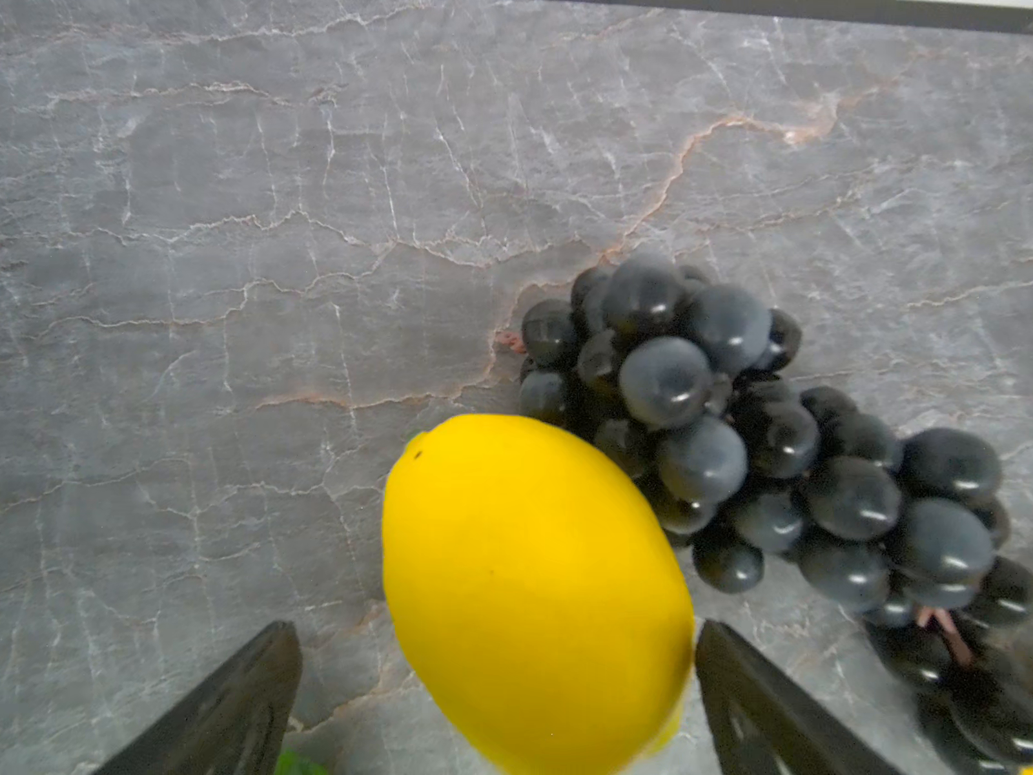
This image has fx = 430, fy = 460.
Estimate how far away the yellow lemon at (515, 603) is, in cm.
9.4
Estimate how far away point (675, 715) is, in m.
0.090
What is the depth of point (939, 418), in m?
0.158
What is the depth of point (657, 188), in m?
0.174
